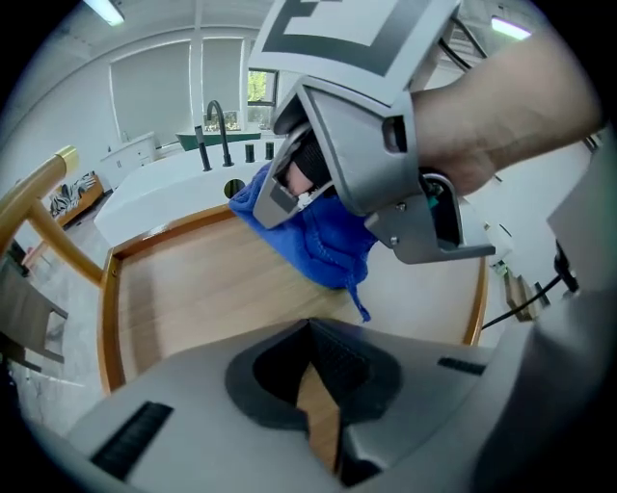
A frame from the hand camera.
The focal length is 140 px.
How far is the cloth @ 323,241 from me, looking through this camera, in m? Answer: Roughly 0.129 metres from the viewpoint.
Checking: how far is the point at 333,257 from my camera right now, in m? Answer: The point at 333,257 sits about 0.126 metres away.
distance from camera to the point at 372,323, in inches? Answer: Its depth is about 4.5 inches.
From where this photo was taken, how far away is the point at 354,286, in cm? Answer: 12.5 centimetres, roughly.
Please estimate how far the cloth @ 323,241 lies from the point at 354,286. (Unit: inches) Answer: I'd say 1.9 inches.
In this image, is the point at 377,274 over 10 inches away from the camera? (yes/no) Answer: No
